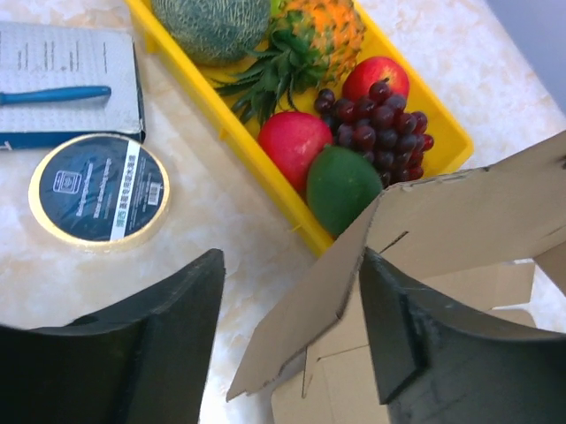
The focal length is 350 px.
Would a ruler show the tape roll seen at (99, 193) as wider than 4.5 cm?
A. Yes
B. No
A.
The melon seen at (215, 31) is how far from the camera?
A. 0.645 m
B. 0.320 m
B.
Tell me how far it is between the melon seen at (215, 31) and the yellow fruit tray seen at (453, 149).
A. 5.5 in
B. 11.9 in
B.
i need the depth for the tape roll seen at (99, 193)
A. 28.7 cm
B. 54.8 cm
A.
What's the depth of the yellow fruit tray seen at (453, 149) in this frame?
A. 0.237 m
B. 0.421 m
B.
